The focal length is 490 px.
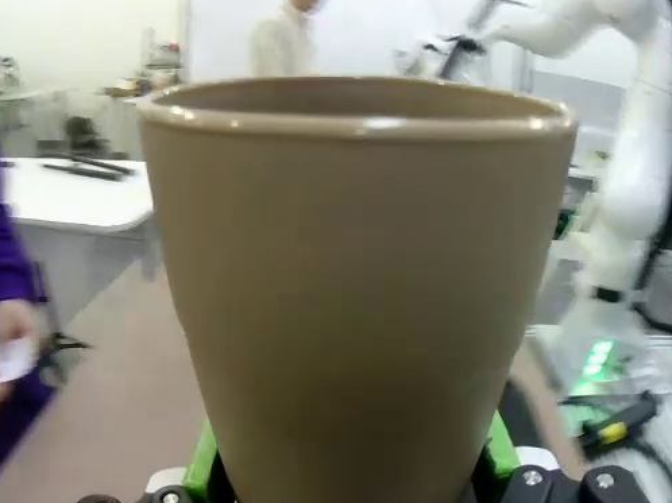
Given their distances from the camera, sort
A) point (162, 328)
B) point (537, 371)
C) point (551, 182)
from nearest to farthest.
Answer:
point (551, 182), point (537, 371), point (162, 328)

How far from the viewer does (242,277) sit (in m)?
0.063

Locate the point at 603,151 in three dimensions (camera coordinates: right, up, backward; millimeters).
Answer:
(1217, 462, -1972)

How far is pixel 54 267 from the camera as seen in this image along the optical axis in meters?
1.409

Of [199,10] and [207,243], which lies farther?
[199,10]

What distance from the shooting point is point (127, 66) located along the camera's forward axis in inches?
166.72

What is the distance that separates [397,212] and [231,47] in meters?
4.196

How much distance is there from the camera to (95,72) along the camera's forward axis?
166.47 inches

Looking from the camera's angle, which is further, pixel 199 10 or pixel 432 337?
pixel 199 10

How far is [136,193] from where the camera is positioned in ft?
4.134

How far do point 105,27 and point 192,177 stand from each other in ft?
16.654

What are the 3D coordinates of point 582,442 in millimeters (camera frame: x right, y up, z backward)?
(360, -281, -617)

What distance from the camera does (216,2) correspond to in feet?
11.982

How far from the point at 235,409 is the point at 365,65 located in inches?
154.83

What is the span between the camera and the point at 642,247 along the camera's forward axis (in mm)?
696

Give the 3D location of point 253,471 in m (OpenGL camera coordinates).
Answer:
(-0.017, -0.043, -0.089)

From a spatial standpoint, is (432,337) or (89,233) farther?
(89,233)

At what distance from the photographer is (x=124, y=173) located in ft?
4.710

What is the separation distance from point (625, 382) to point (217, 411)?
2.794 ft

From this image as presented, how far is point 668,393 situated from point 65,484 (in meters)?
0.943

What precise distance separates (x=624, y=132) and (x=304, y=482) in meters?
0.759

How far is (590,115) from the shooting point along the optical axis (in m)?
1.939

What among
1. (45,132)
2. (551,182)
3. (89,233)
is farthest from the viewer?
(45,132)
